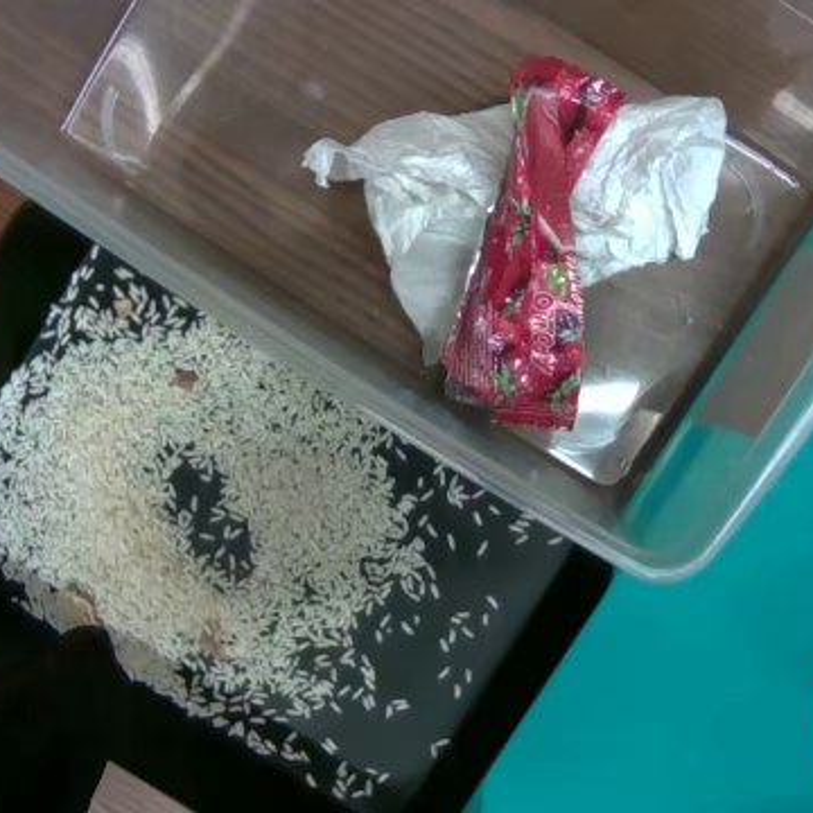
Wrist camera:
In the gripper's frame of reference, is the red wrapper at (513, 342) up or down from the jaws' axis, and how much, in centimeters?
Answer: The gripper's vertical error to the red wrapper at (513, 342), expressed in its own frame, is 2.4 cm down.
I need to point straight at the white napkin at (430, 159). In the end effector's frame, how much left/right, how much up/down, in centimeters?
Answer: Move 1.6 cm to the left and 3.8 cm up.
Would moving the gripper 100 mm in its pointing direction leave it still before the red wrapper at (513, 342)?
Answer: yep
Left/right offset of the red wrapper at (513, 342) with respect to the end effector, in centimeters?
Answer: 1.4 cm to the right, roughly.
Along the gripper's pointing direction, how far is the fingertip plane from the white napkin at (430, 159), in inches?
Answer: Still 7.9 in.
